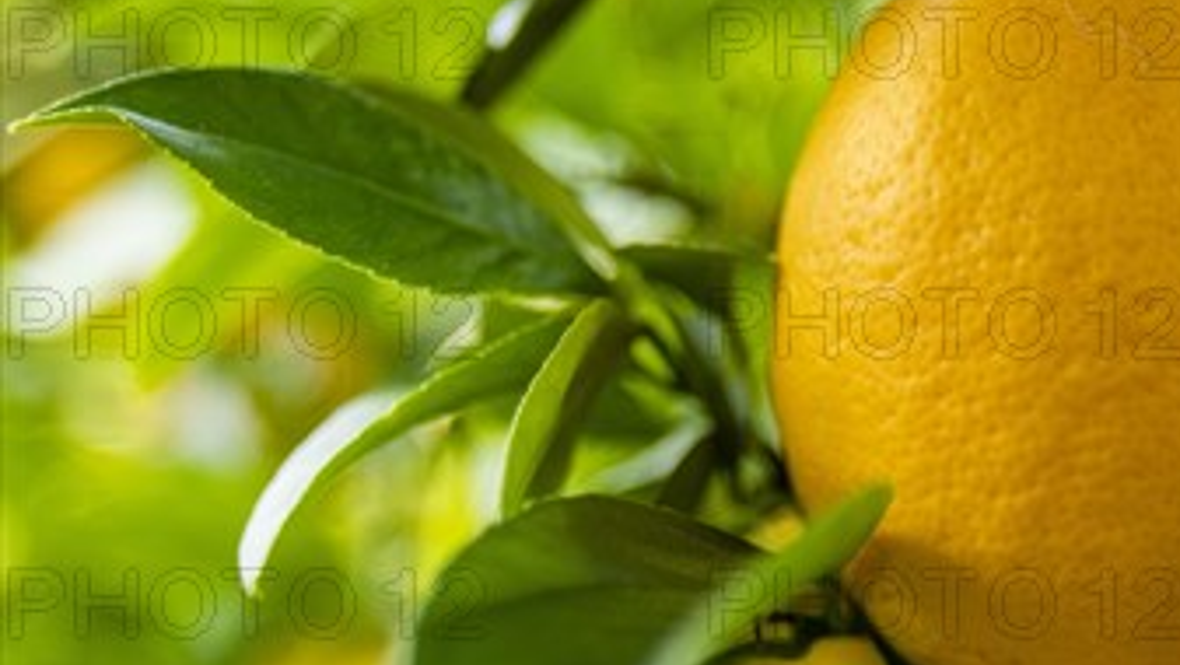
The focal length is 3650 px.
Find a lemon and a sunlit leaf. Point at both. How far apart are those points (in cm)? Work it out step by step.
Lemon: pixel (1108, 330), depth ≈ 34.3 cm
Sunlit leaf: pixel (341, 176), depth ≈ 36.0 cm
Difference across the image ≈ 7.7 cm
Depth difference = 36.0 − 34.3 = 1.7 cm
Straight-line distance = √(difference across the image² + depth difference²) = √(7.7² + 1.7²) = 7.9 cm
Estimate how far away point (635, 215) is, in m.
0.495
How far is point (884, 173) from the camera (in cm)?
35.2
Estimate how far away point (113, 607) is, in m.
0.493
